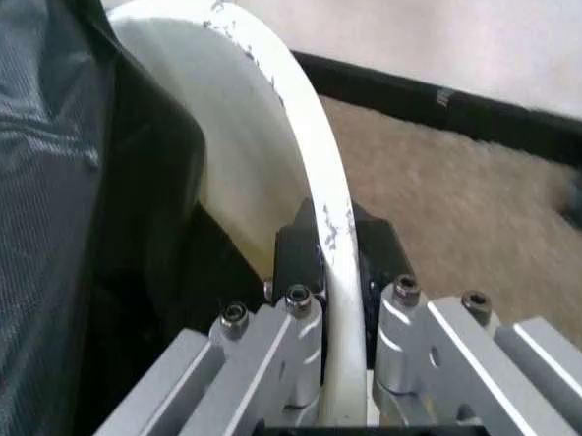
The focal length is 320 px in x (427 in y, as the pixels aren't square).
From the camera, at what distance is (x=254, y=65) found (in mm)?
139

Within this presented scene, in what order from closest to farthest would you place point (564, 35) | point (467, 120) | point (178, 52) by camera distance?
point (178, 52) → point (564, 35) → point (467, 120)

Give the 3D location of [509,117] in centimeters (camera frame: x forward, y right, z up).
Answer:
(34.6, 23.9, 8.3)

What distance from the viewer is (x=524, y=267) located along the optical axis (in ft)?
1.097

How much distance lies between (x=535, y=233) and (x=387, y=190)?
0.521ft

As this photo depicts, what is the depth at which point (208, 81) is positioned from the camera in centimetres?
16.9

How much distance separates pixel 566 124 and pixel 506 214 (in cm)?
8.7

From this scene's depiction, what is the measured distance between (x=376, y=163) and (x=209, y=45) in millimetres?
302

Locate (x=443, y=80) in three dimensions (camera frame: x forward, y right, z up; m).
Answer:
(0.351, 0.169, 0.115)

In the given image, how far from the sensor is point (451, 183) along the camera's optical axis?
38.0 centimetres

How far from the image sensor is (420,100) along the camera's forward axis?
1.265 feet

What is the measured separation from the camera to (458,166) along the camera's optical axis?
38.4 cm

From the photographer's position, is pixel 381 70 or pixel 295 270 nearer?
pixel 295 270

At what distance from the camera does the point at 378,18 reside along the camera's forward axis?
334 millimetres

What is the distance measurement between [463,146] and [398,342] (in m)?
0.362

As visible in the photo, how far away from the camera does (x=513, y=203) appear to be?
35.6cm

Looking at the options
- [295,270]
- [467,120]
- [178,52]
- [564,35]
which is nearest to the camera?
[295,270]

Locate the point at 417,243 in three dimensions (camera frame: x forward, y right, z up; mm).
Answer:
(371, 146, -22)

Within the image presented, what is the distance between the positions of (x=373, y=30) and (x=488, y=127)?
15.8 cm

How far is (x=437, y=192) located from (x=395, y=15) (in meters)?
0.161

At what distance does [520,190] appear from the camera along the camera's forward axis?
0.358 m

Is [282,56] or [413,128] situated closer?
[282,56]
